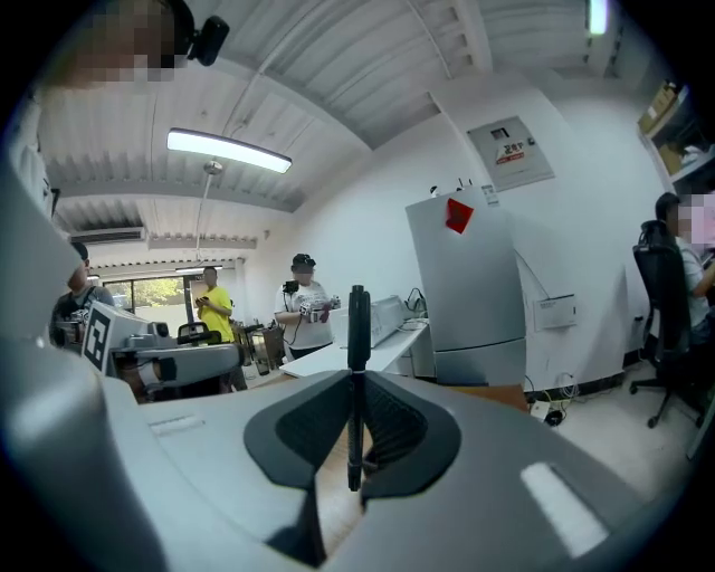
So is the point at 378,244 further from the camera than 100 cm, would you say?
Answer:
Yes
